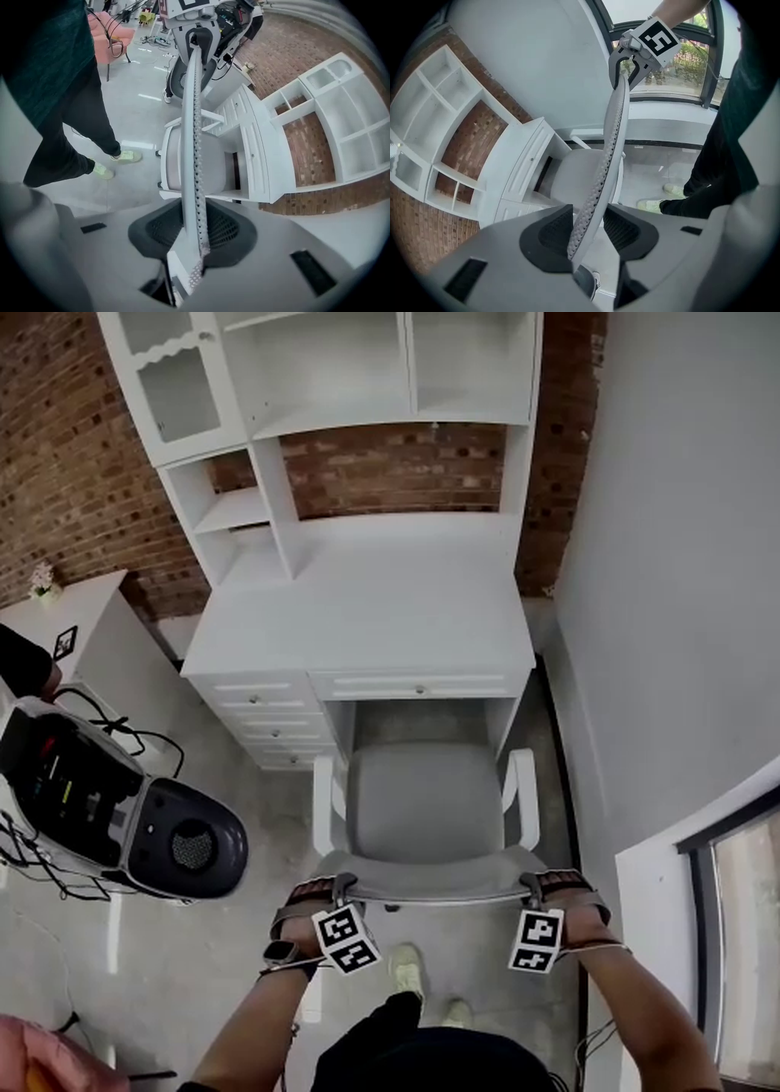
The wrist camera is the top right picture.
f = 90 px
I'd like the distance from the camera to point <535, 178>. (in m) 1.271
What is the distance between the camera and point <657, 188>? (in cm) 74.8
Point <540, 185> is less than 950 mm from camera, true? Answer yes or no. No.
